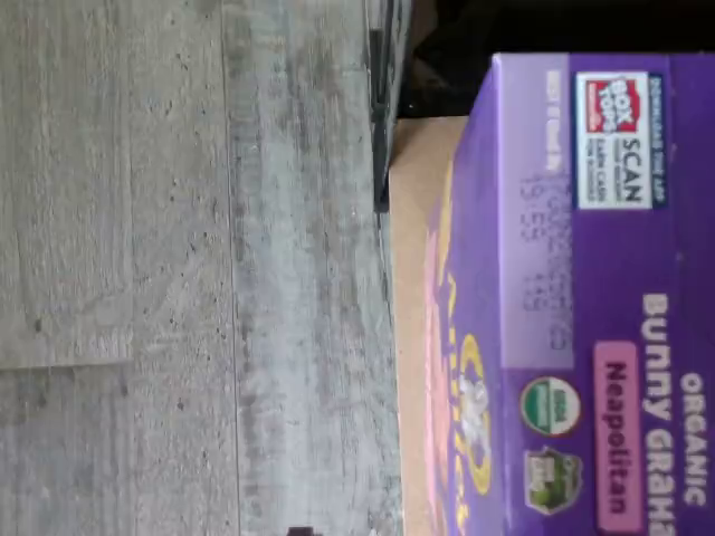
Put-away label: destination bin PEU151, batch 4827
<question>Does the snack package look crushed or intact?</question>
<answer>It looks intact.</answer>
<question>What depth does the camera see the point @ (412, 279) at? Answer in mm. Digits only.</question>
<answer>319</answer>
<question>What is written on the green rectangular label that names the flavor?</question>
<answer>The flavor label is pink, and it says Neapolitan.</answer>
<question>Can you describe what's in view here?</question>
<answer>A purple box of organic Neapolitan bunny grahams sits on the right, on a tan surface. The left side shows grey, wood-look planks, with a dark metal edge near the top and a dark area behind the box.</answer>
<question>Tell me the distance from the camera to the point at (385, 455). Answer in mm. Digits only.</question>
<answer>383</answer>
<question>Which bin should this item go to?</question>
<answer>Bin PEU151.</answer>
